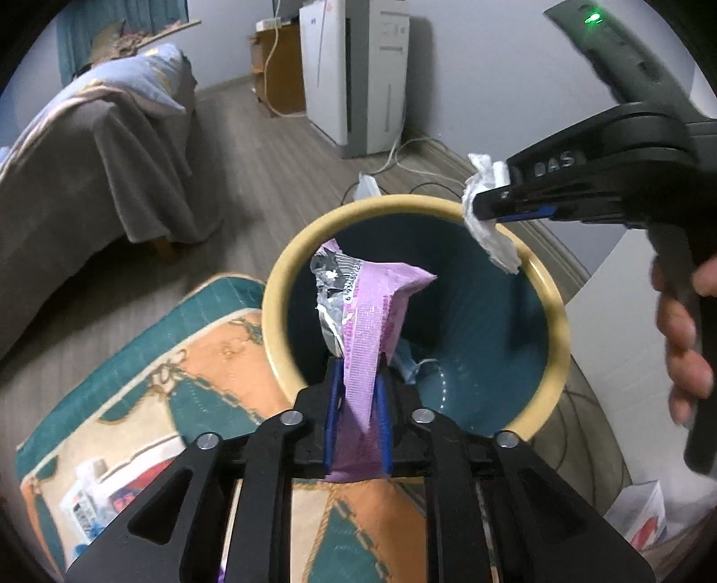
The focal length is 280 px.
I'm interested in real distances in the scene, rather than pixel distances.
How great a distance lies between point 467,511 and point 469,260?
0.292 metres

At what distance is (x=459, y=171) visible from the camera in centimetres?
75.5

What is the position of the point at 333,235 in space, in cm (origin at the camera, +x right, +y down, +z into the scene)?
(-2.5, -5.9, 26.3)

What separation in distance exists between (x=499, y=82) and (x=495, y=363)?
665mm

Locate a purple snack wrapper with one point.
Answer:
(376, 305)

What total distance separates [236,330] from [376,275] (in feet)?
0.496

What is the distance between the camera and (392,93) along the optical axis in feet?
2.329

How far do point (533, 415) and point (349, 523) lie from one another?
146 mm

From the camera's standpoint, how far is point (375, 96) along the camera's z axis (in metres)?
0.701

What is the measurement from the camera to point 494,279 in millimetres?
283

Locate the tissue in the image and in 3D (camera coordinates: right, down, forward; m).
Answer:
[488,237], at (0.089, -0.040, 0.173)

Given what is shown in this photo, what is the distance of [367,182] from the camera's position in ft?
2.107

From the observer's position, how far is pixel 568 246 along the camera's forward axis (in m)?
0.521

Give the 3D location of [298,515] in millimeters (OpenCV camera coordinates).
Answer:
(-41, 147, 139)

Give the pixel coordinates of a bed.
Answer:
[90, 157]

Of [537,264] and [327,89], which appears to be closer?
[537,264]

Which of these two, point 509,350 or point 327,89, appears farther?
point 327,89

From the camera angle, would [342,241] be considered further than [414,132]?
No

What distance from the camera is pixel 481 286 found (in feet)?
1.007

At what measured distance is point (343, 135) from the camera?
0.787m
